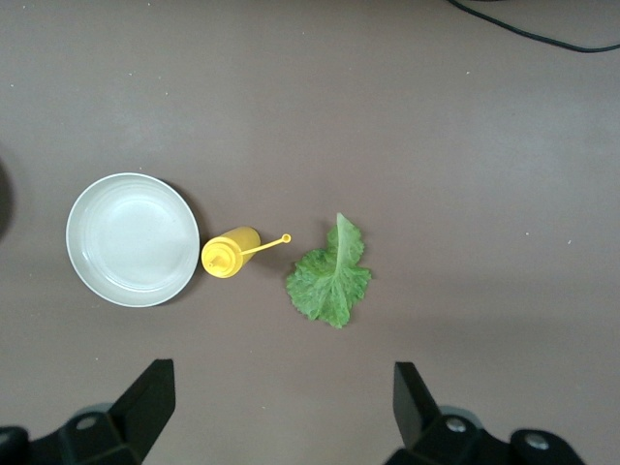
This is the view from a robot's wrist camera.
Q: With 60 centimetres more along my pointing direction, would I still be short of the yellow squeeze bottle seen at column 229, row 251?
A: no
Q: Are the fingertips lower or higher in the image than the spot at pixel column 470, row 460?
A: The fingertips are higher in the image.
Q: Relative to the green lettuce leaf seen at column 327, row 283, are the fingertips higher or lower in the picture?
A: The fingertips are lower in the picture.
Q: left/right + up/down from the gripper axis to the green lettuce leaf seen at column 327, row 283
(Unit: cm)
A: It's 3.7 centimetres to the right and 5.5 centimetres down in the gripper's frame.
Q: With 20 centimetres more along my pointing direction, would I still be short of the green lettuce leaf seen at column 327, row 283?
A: yes
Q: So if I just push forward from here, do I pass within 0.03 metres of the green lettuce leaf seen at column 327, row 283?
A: no
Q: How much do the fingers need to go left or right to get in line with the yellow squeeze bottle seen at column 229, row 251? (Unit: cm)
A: About 7.8 centimetres to the left.
